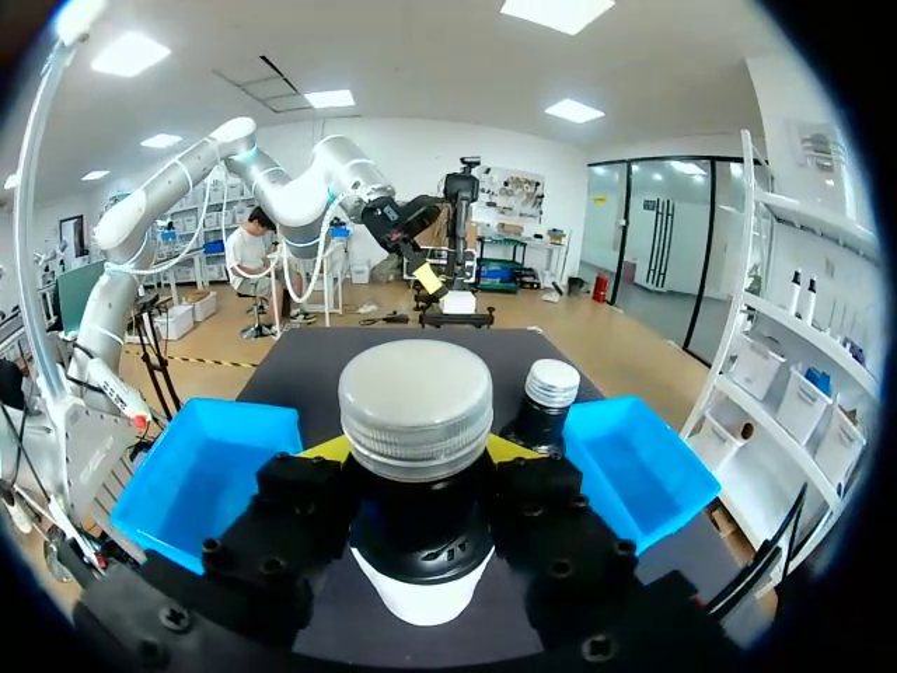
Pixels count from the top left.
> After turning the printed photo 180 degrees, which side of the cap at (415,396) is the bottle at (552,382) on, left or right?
left
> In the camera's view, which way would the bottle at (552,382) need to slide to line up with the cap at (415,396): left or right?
left
